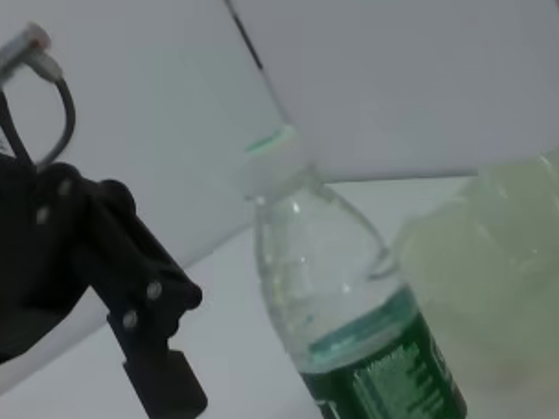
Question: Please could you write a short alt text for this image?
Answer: A clear plastic bottle with a green label beside a black robotic gripper.

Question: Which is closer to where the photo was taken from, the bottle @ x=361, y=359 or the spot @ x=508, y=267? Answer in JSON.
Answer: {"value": "bottle"}

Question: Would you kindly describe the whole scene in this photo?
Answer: A clear plastic bottle with a green label and a pale cap appears tilted in front of a plain, light-coloured background. A black mechanical gripper part with a cable is at the left, and a blurry, translucent pale green object is at the right.

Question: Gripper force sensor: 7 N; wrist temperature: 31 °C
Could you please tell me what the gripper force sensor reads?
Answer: 7 N.

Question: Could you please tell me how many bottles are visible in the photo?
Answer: One bottle.

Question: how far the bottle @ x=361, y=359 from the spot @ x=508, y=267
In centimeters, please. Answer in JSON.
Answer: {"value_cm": 21.5}

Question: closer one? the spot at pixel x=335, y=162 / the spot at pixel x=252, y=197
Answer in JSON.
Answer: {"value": "spot at pixel x=252, y=197"}

